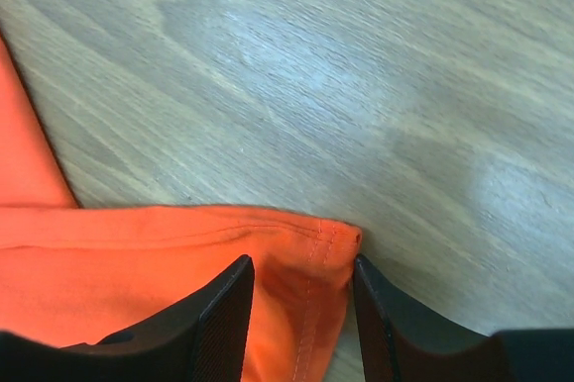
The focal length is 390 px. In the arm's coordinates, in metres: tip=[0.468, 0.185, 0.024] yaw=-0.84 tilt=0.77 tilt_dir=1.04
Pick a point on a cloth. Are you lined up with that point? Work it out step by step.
Cloth: pixel (83, 273)
Spot straight below the gripper: (304, 260)
Offset right in the image: about -0.106 m
Offset up in the image: about -0.012 m
Image right, in the arm's axes = (cos(yaw), sin(yaw)) = (cos(-0.84), sin(-0.84)) = (0.667, -0.745)
Image up, in the arm's axes = (-sin(yaw), cos(yaw)) = (0.745, 0.667)
Move = offset right * image right + offset up * image up = -0.106 * (0.667, -0.745) + (-0.012) * (0.745, 0.667) = (-0.080, 0.071) m
Goal = tip + move = (0.468, 0.185) + (-0.080, 0.071) = (0.388, 0.256) m
Length of the move = sqrt((-0.080)^2 + 0.071^2) = 0.107 m
Lined up (within 0.02 m)? 0.107 >= 0.02, so no
